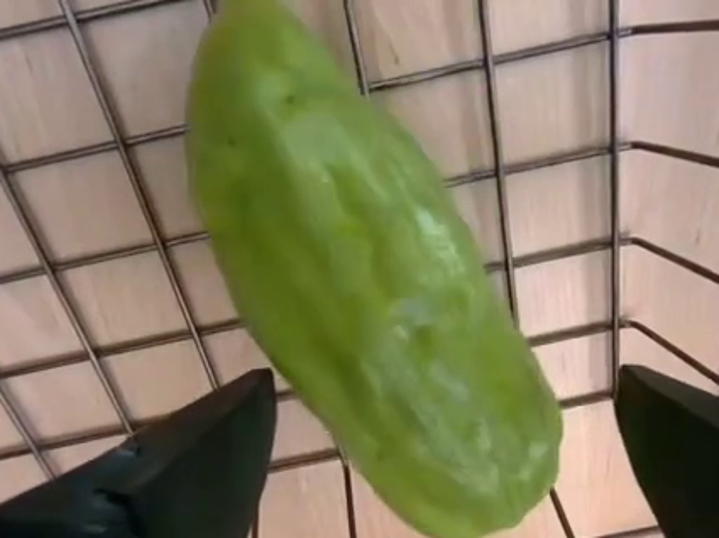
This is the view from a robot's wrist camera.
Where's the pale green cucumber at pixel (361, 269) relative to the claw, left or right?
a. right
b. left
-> b
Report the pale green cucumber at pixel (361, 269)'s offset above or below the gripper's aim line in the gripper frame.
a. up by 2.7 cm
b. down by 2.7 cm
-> a
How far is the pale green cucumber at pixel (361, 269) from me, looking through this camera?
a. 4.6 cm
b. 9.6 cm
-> b
